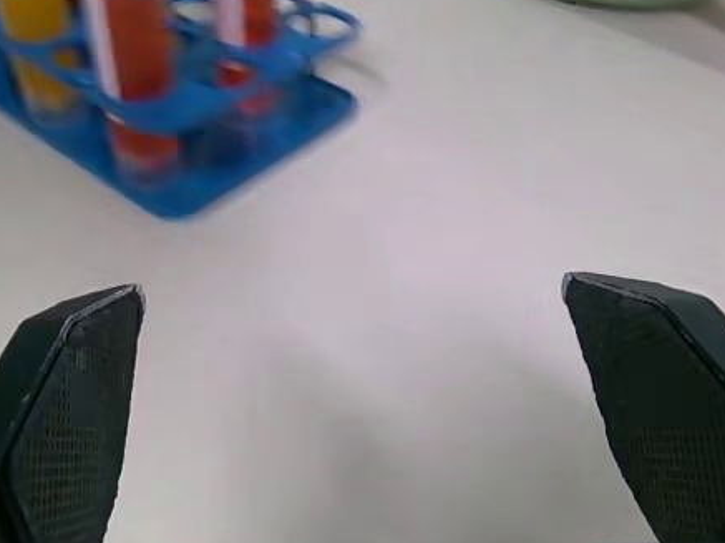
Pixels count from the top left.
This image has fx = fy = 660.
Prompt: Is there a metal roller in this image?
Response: No.

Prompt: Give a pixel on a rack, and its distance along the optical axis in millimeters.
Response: (170,160), 267 mm

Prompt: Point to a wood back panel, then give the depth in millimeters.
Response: I don't see any wood back panel in this image.

